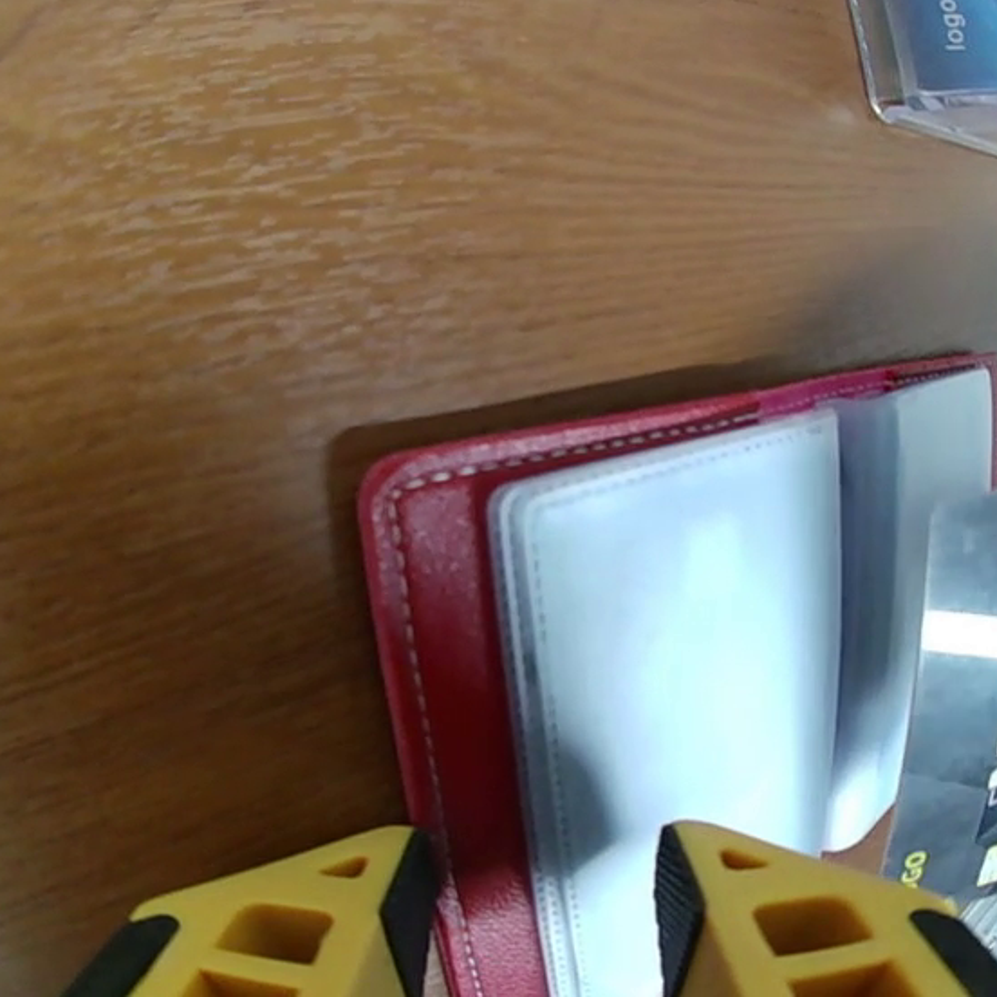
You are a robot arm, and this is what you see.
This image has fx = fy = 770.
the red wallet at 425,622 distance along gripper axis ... 0.7 cm
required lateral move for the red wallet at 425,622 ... Left
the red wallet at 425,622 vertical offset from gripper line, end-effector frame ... 3.2 cm up
